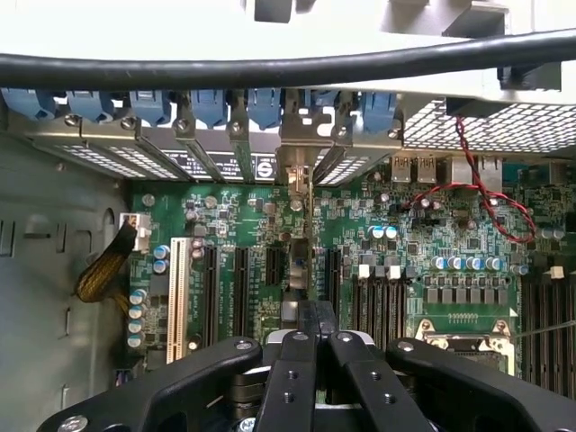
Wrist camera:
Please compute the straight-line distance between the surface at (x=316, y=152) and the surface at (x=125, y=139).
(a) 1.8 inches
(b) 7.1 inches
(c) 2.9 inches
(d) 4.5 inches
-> c
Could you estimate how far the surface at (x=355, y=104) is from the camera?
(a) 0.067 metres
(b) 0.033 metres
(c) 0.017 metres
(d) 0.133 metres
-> d
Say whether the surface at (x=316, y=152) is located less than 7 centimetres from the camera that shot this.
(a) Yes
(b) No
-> b
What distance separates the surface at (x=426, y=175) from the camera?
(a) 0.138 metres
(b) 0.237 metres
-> b
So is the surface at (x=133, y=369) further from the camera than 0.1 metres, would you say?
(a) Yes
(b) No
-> a
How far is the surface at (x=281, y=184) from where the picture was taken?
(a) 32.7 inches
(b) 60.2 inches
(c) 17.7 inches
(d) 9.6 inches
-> d
